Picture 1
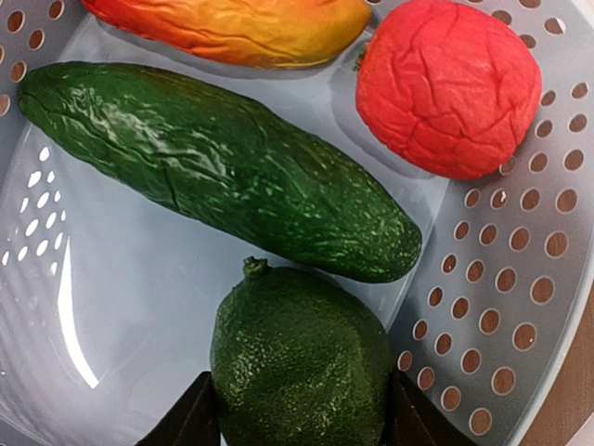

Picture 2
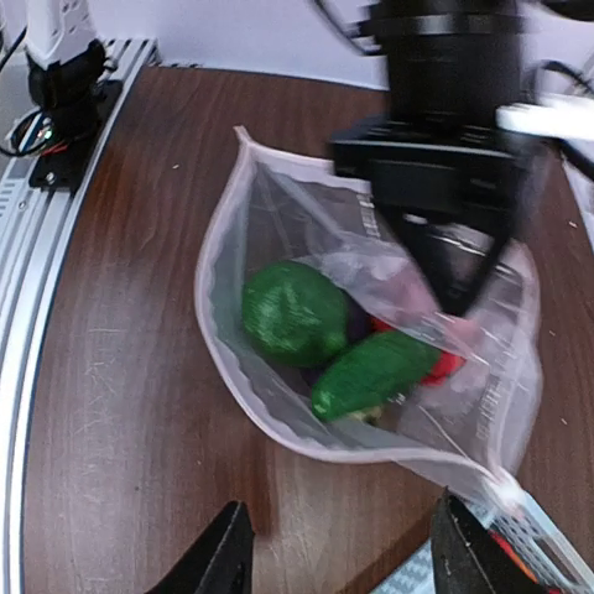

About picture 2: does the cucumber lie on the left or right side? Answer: Right
